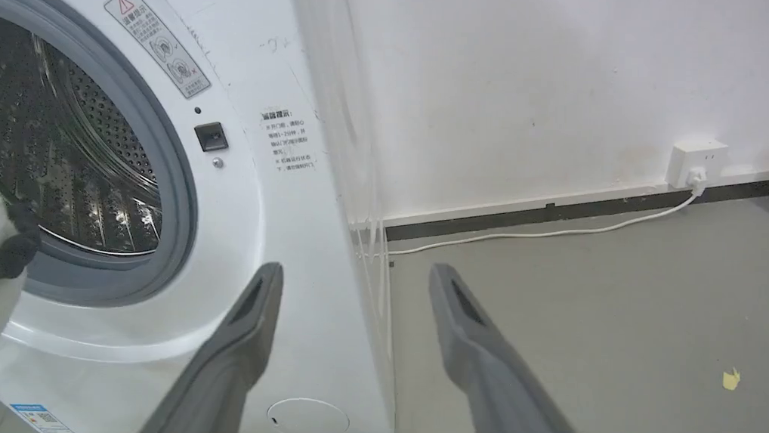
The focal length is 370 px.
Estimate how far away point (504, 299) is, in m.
0.737
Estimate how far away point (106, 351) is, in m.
0.472
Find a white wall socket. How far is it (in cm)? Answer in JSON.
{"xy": [701, 153], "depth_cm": 74.6}
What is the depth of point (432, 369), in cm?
64.6
